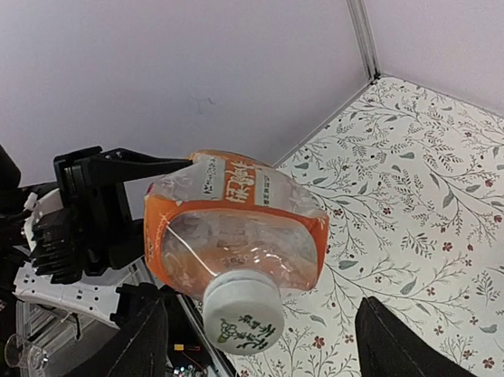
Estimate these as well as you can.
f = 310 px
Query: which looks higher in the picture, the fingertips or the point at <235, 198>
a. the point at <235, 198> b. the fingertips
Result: a
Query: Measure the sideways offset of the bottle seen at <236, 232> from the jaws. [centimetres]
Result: Left by 1.1 centimetres
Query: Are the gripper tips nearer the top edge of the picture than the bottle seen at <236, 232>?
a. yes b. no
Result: b
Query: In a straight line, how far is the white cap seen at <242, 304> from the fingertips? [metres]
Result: 0.009 metres
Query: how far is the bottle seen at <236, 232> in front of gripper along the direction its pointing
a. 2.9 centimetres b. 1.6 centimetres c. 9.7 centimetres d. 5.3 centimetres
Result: d
